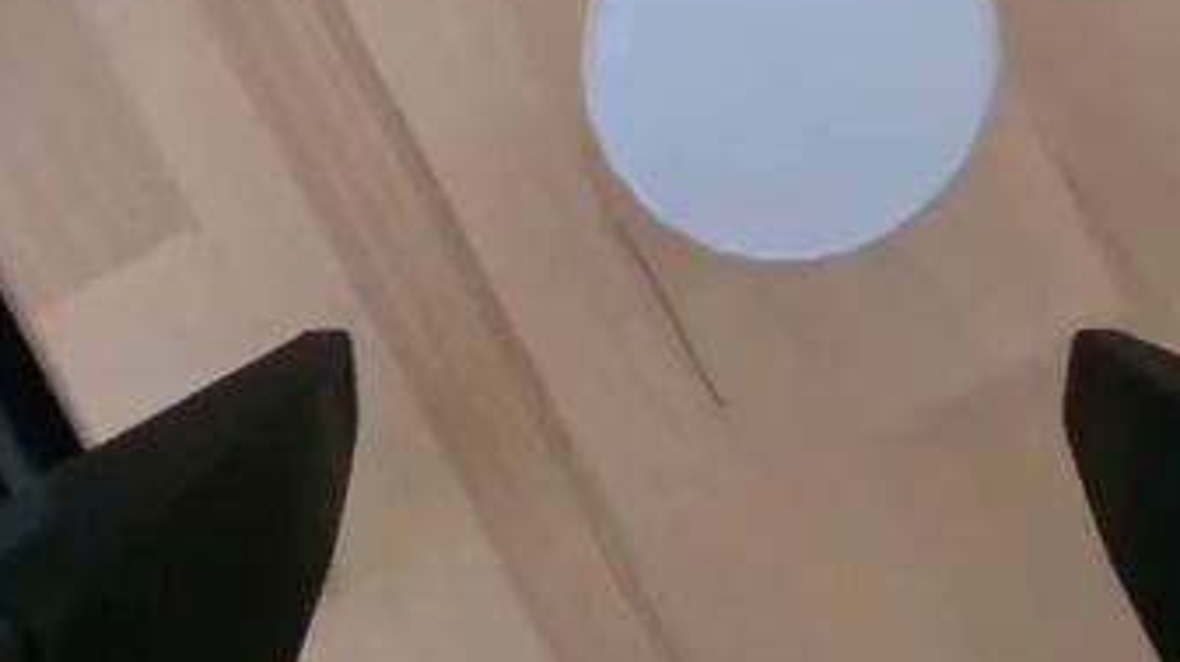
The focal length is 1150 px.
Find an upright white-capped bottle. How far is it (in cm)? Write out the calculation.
Position in the image: (786, 54)
Edges: (586, 56), (999, 56)
Apparent span = 999 - 586 = 413 px
True span ≈ 4.5 cm
Depth = focal length · true span / apparent span = 1150 · 4.5 / 413 = 12.5 cm
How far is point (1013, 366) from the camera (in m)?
0.189
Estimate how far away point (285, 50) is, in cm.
20.8
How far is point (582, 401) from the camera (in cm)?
20.5
